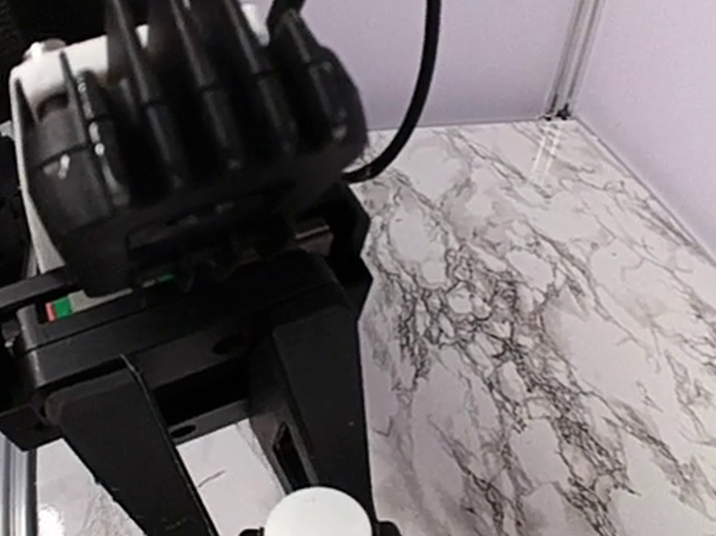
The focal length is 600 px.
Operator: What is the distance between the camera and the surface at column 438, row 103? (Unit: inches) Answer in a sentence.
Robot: The distance from the camera to the surface at column 438, row 103 is 32.3 inches.
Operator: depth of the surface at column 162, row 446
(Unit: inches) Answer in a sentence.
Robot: Measured from the camera, the surface at column 162, row 446 is 4.2 inches away.
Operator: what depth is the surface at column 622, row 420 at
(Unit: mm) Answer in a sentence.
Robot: The surface at column 622, row 420 is at a depth of 460 millimetres.
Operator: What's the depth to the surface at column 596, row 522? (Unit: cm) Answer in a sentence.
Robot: The surface at column 596, row 522 appears at a camera distance of 39.1 centimetres.
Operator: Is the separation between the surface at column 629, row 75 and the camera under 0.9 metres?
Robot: Yes.
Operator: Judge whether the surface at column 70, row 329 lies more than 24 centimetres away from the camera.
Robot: No.
